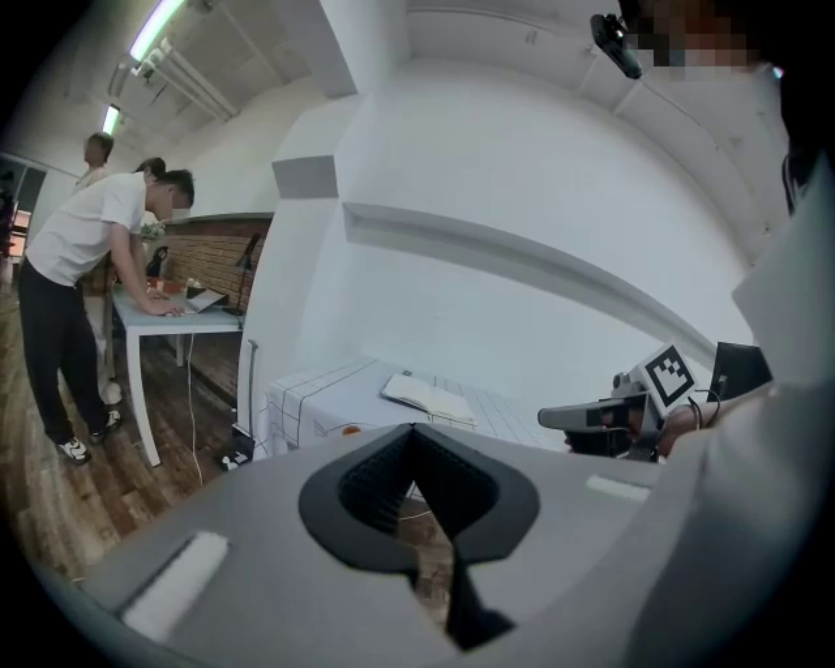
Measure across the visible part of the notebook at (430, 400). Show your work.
True span ≈ 30.1 cm
Endpoints: (386, 382), (475, 420)
Span in pixels = √((475 - 386)² + (420 - 382)²) = 97 px
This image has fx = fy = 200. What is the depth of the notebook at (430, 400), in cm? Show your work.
Distance from the camera = focal length × true span / span in pixels = 200 × 30.1 / 97 = 62.1 cm
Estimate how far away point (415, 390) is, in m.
0.657
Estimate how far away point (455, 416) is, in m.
0.531
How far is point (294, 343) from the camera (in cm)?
84.7
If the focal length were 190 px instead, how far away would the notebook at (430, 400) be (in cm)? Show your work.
Distance from the camera = focal length × true span / span in pixels = 190 × 30.1 / 97 = 59.0 cm
